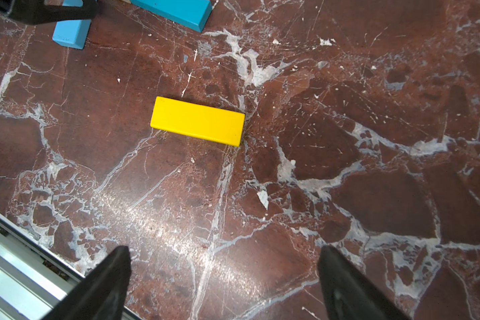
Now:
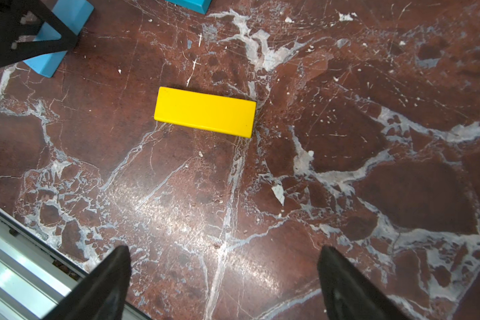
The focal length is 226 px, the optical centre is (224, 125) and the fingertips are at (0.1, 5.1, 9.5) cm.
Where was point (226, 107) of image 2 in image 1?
[217, 117]
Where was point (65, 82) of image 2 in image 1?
[65, 88]
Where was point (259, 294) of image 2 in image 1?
[243, 292]
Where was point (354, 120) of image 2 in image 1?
[332, 133]
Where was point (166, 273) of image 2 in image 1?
[156, 273]
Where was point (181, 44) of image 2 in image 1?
[177, 58]
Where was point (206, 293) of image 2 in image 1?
[193, 291]
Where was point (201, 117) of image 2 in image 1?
[194, 125]
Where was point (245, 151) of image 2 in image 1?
[233, 158]
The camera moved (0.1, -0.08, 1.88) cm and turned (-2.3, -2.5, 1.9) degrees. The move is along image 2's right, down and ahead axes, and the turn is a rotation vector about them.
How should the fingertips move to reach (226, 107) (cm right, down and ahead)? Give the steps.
Match in image 1: (217, 117)
Lens distortion: small
Without the rotation = (217, 117) rotated by (2.3, 2.5, -1.9) degrees = (226, 108)
Parallax in y = 108 − 107 = 1 px, too small to triangulate
Estimated depth ≈ 20.0 cm
Right of the camera ≈ 0.2 cm
Down from the camera ≈ -1.4 cm
Offset = (right, down, depth) − fingertips = (0.2, -1.4, 20.0) − (0.1, 5.1, 9.5) = (0.1, -6.5, 10.5) cm
Between the fingers? no
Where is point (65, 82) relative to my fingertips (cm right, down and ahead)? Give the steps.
Match in image 1: (65, 88)
Lens distortion: small
Without the rotation = (65, 88) rotated by (2.3, 2.5, -1.9) degrees = (77, 85)
Parallax in x = 77 − 65 = 12 px
Pixels from centre = 77 − 224 = -147 px
Depth = (focal length × move right − pixels from centre × move ahead) / parallax = (226 × 0.1 − (-147) × 1.88) / 12 = (22.6 − (-276.36)) / 12 = 298.96 / 12 = 24.9 cm
Right of the camera ≈ -17.5 cm
Down from the camera ≈ -4.3 cm
Offset = (right, down, depth) − fingertips = (-17.5, -4.3, 24.9) − (0.1, 5.1, 9.5) = (-17.6, -9.4, 15.4) cm
Between the fingers? no
